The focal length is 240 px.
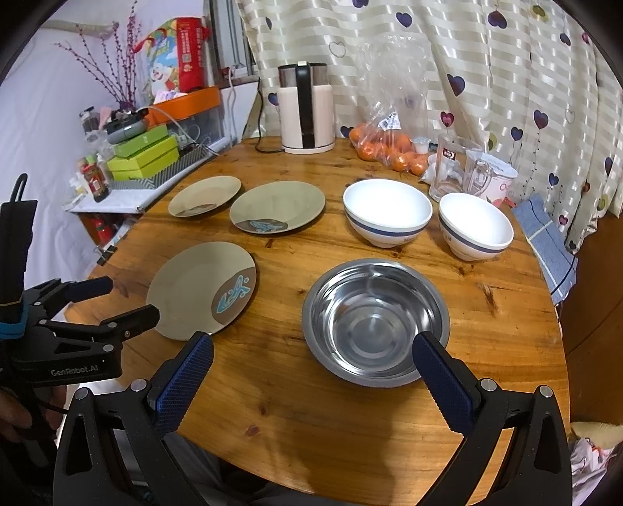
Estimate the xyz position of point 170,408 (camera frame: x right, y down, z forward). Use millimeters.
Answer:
(-48, 50, 61)

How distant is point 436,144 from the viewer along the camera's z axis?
47.8 cm

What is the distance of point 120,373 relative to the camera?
97 mm

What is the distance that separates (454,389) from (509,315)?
0.239m

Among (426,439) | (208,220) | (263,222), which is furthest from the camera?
(208,220)

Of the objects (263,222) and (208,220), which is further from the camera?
(208,220)

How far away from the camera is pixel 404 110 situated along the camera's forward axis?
1.386ft

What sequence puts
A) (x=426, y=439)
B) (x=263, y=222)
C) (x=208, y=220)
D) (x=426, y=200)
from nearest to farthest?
(x=426, y=439) < (x=426, y=200) < (x=263, y=222) < (x=208, y=220)

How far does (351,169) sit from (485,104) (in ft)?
1.383

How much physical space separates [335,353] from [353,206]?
17.6 centimetres

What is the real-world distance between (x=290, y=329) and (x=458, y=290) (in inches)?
7.84

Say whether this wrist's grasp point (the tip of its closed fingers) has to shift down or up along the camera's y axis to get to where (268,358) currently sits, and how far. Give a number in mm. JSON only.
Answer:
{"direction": "down", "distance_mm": 52}

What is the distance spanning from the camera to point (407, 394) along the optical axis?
17.5cm

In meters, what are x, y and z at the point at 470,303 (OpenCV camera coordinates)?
(0.185, 0.045, 0.231)

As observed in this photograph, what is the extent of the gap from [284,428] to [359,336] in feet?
0.358

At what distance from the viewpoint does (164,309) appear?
0.247 metres

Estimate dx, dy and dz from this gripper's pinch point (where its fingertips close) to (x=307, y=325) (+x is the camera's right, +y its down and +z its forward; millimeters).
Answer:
(-4, 13, 61)

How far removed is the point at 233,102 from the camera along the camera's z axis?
693 mm

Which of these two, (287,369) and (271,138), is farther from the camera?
(271,138)

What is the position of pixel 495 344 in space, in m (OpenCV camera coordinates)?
(0.199, 0.086, 0.190)

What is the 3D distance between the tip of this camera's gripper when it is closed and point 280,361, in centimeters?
10.1

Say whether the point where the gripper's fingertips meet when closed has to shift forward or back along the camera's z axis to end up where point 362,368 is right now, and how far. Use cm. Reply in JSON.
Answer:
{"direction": "forward", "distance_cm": 6.4}

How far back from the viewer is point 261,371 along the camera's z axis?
202mm

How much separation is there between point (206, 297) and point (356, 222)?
0.638 ft

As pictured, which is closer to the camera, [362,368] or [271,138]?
[362,368]

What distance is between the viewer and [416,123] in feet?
1.480

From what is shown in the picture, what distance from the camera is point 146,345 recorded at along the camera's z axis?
0.220 meters
